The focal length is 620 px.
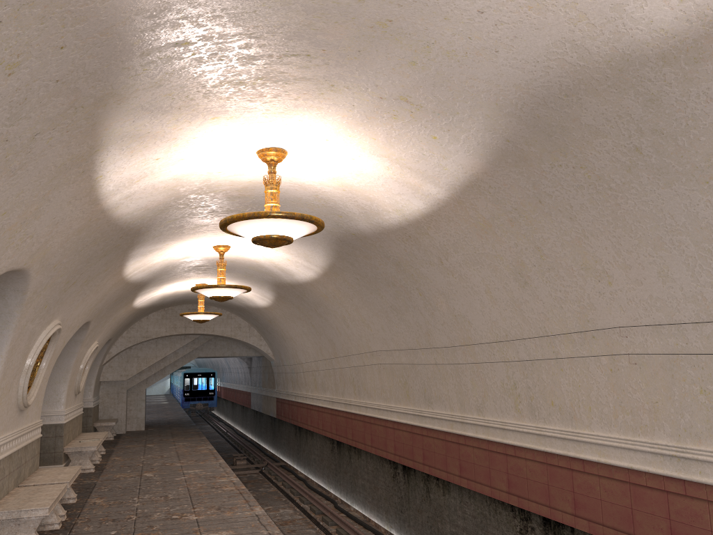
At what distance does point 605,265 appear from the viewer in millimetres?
5080

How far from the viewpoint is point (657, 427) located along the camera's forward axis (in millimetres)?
5027

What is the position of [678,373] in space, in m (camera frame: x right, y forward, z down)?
(2.49, 4.77, 0.81)

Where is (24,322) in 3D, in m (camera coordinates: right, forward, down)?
(-3.62, 6.72, 0.60)

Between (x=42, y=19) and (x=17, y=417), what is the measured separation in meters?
6.66

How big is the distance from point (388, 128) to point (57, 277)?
4.11 metres

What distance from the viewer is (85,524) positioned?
7.96 meters

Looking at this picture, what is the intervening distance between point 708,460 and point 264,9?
438 cm

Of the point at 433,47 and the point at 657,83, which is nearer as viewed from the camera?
the point at 657,83

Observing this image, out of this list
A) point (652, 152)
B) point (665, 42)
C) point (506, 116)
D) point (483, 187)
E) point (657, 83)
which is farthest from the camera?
point (483, 187)

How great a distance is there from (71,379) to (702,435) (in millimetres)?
11516

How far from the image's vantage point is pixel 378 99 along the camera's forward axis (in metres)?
4.84

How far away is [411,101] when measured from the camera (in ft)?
15.7

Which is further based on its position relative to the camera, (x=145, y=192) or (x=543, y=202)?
(x=145, y=192)

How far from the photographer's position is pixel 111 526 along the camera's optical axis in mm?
7816

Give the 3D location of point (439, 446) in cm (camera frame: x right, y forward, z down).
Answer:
(120, 888, 257)

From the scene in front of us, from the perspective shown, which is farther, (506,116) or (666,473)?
(666,473)

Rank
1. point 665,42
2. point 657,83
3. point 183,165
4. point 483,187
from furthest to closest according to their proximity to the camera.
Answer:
point 183,165
point 483,187
point 657,83
point 665,42

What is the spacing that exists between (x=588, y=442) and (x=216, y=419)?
1377 inches

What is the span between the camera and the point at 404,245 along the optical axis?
7.64m

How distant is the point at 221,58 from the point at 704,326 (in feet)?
12.6

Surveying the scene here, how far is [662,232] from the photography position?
441 cm

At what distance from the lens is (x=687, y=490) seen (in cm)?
476
